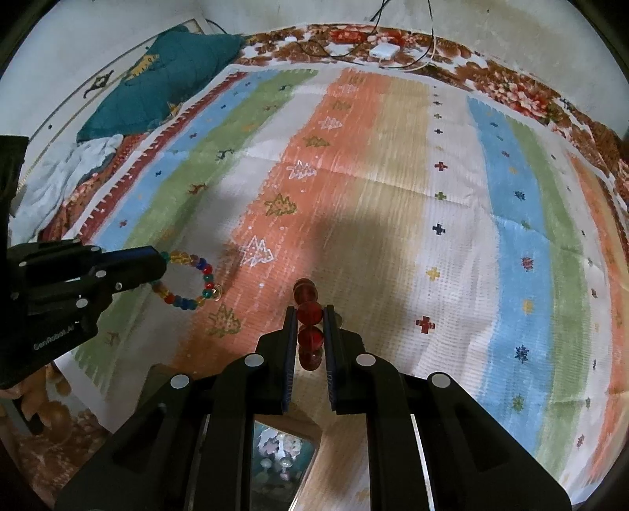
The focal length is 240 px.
Question: From this vantage point, how far off is the open box at pixel [283, 456]?
Answer: 158 mm

Question: Depth check: is point [298, 462] in front of point [349, 285] from the camera's point of view?
Answer: Yes

Question: Is it more than 140 mm from the camera to point [159, 353]?
Answer: Yes

